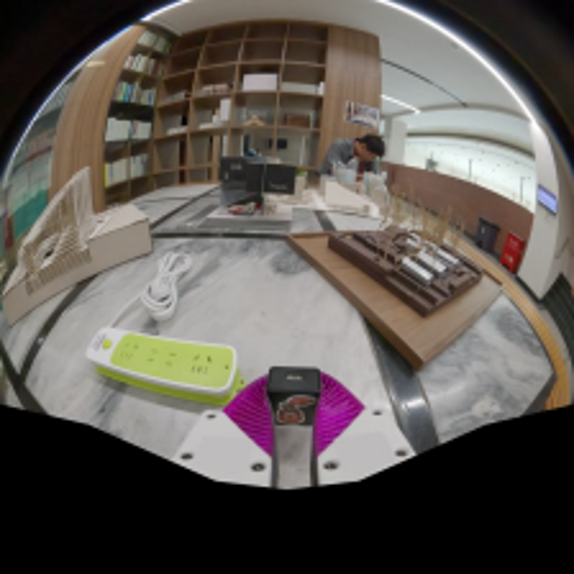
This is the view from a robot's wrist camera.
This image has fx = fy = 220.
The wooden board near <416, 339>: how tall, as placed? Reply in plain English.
Its top is 2.0 cm up.
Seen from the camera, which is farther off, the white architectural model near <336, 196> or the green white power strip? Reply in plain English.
I'd go with the white architectural model.
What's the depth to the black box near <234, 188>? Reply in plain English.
I'd estimate 77.2 cm.
